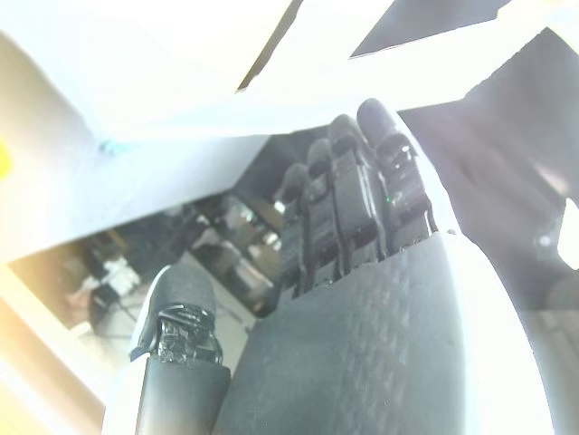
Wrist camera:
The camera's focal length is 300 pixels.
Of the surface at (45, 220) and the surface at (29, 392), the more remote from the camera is the surface at (29, 392).
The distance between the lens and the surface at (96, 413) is 48.4 centimetres.
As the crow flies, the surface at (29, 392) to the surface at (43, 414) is 4.1 centimetres.
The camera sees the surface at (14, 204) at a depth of 30.4 centimetres.
